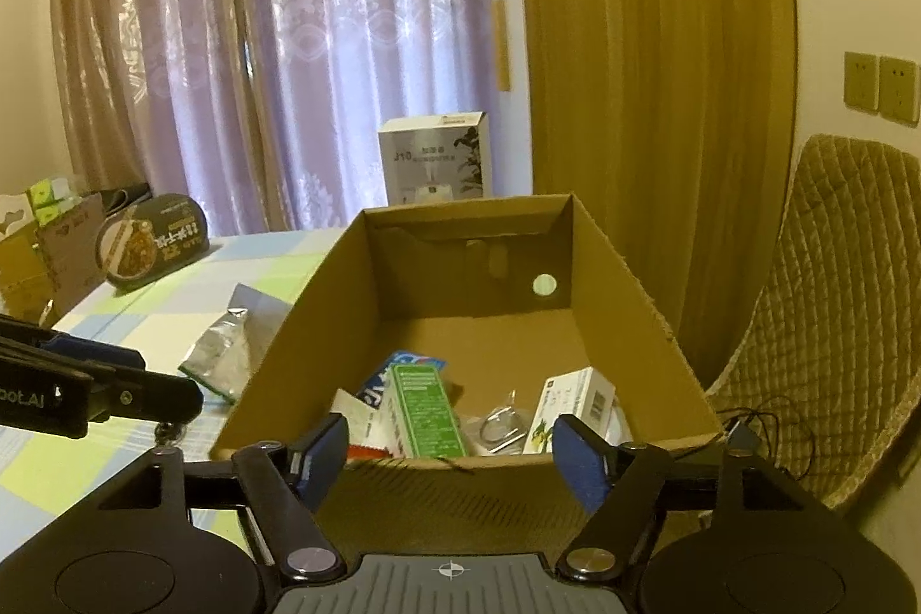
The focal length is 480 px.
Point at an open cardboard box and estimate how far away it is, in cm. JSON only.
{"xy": [299, 352], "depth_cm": 28.8}
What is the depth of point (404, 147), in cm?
59.5
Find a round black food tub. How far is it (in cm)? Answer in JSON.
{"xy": [153, 244], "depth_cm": 67.6}
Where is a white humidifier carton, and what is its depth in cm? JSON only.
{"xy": [436, 158], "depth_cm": 59.5}
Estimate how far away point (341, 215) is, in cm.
170.6
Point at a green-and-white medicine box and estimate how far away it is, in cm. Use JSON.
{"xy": [427, 410], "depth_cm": 25.9}
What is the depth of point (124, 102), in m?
1.45
